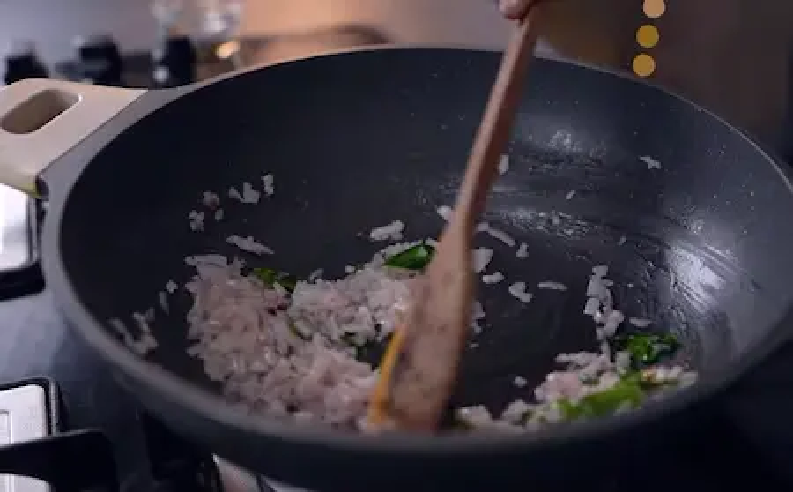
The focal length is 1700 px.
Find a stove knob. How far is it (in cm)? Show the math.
Pixel: (173, 62)
Endpoints: (164, 85), (184, 36)
Apparent span = sqrt((184 - 164)**2 + (85 - 36)**2) = 53 px
True span ~ 3.8 cm
Depth = focal length * true span / apparent span = 1700 * 3.8 / 53 = 121.9 cm
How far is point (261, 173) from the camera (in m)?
1.071
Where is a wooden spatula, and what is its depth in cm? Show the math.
Pixel: (452, 270)
Endpoints: (399, 429), (536, 6)
Apparent span = sqrt((536 - 399)**2 + (429 - 6)**2) = 445 px
True span ~ 23.2 cm
Depth = focal length * true span / apparent span = 1700 * 23.2 / 445 = 88.6 cm
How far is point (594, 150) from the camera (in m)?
1.056
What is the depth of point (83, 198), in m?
0.933
